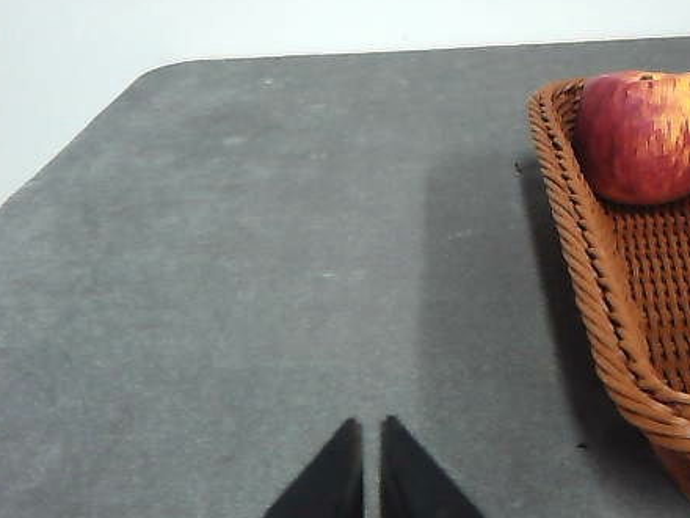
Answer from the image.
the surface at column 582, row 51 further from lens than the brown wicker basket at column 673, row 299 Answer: yep
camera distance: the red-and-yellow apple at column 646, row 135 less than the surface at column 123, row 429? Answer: nope
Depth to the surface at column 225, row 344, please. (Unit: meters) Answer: It's roughly 0.34 meters from the lens.
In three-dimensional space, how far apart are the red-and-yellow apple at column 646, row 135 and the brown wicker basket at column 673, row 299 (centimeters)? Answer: 9 centimeters
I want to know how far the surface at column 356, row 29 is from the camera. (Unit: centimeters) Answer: Looks like 70 centimeters.
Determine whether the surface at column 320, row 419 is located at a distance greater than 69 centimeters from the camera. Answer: nope
